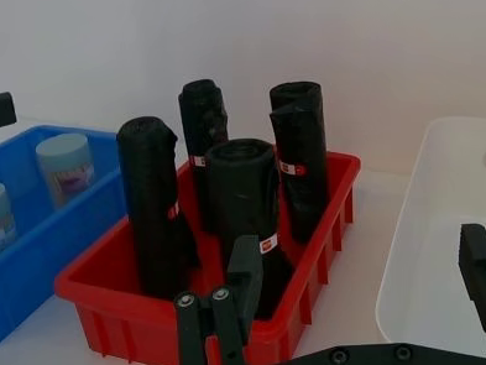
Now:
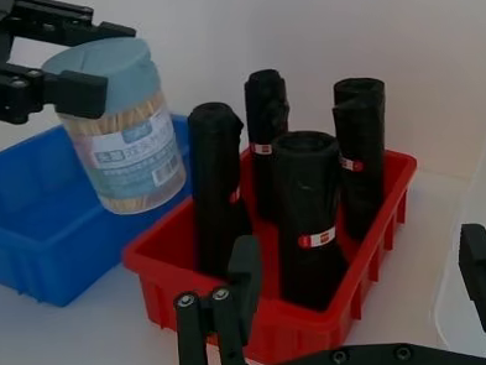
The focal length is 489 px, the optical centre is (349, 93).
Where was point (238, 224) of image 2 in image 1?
[179, 240]
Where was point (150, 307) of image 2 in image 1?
[89, 335]
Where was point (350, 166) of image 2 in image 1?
[292, 171]
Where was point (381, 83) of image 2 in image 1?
[317, 86]
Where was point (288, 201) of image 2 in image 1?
[226, 211]
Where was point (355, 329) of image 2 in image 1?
[306, 335]
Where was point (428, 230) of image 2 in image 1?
[375, 228]
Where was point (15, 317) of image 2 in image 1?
out of view
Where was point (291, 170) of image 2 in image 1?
[226, 180]
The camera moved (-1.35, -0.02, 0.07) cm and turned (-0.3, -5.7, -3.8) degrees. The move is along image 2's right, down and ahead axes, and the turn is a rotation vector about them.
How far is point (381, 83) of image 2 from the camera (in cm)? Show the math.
In image 1: (317, 86)
Lens distortion: small
With the camera's turn undone = (317, 86) rotated by (0.3, 5.7, 3.8) degrees = (366, 83)
Shift in x = 366 - 381 = -15 px
Pixels from centre = 366 - 349 = 17 px
Depth = (focal length * move right - pixels from centre * move ahead) / shift = (489 * (-1.35) - 17 * 0.07) / (-15) = (-660.15 - 1.19) / (-15) = -661.34 / (-15) = 44.1 cm
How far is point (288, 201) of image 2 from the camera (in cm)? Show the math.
In image 1: (226, 211)
Lens distortion: small
With the camera's turn undone = (226, 211) rotated by (0.3, 5.7, 3.8) degrees = (269, 199)
Shift in x = 269 - 288 = -19 px
Pixels from centre = 269 - 349 = -80 px
Depth = (focal length * move right - pixels from centre * move ahead) / shift = (489 * (-1.35) - (-80) * 0.07) / (-19) = (-660.15 - (-5.6)) / (-19) = -654.55 / (-19) = 34.4 cm
